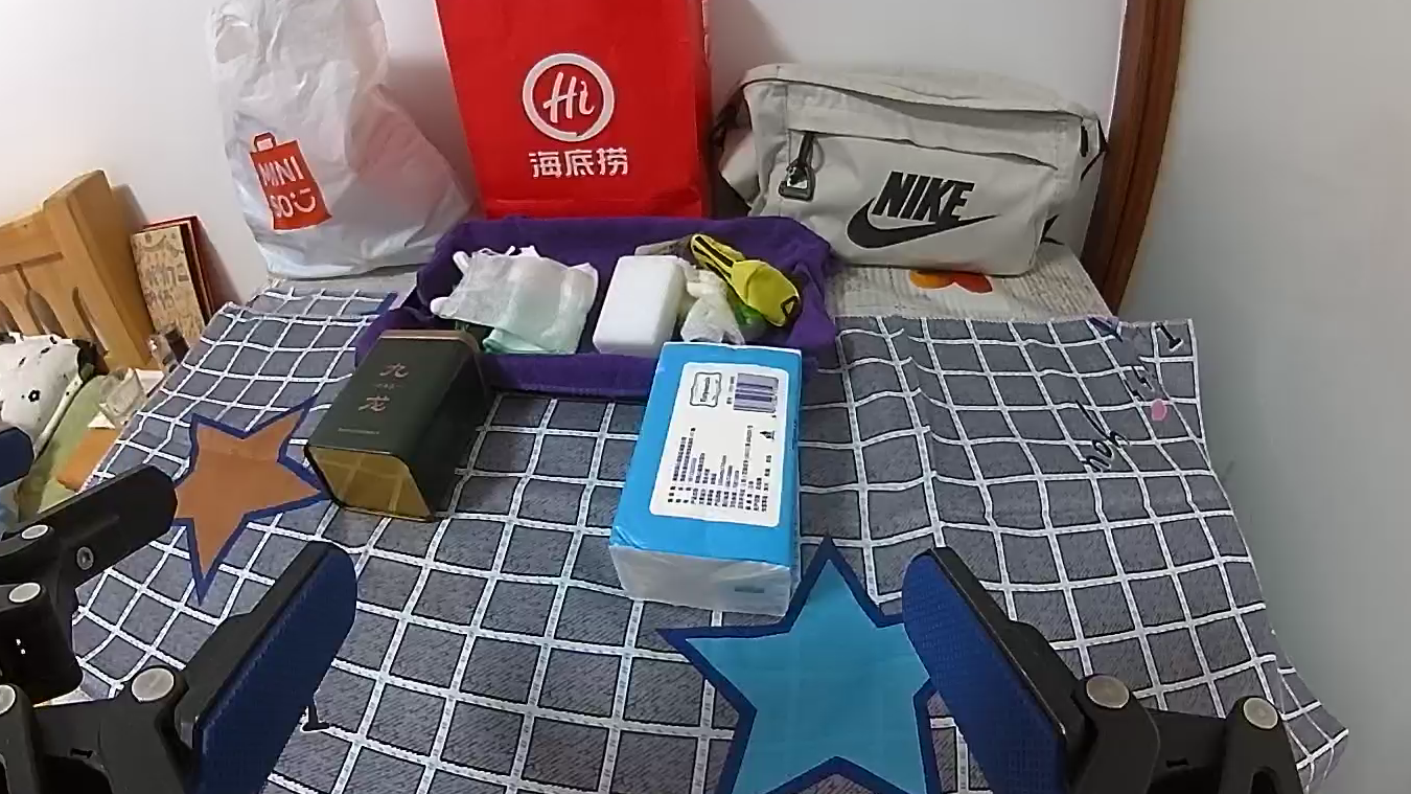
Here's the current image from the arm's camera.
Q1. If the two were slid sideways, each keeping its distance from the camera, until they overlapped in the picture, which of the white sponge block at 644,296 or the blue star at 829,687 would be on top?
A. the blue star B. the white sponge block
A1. A

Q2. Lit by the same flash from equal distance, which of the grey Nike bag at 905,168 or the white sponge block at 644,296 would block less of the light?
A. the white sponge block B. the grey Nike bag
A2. A

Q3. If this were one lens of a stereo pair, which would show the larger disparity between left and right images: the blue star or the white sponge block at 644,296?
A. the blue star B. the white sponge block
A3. A

